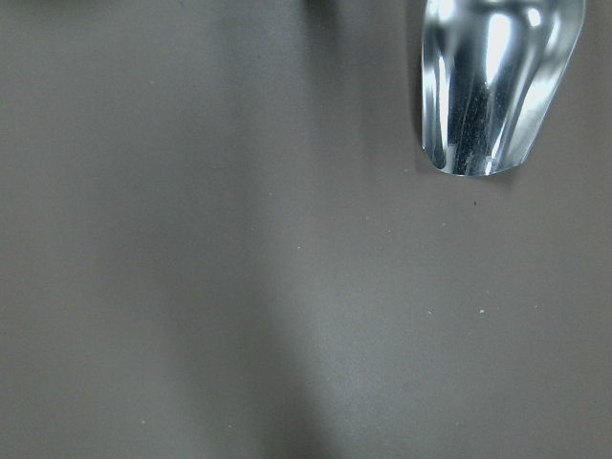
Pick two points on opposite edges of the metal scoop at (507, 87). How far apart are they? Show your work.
Real span ≈ 8.5 cm
Opposite edges: (423, 87), (556, 87)
Span in pixels = 556 - 423 = 133 px
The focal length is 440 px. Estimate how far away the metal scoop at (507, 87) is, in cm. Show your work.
Depth = focal length × real span / span in pixels = 440 × 8.5 / 133 = 28.1 cm
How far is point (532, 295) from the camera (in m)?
0.322
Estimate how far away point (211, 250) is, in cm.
32.5
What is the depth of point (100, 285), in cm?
32.9
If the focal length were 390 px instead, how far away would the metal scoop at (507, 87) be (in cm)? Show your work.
Depth = focal length × real span / span in pixels = 390 × 8.5 / 133 = 24.9 cm
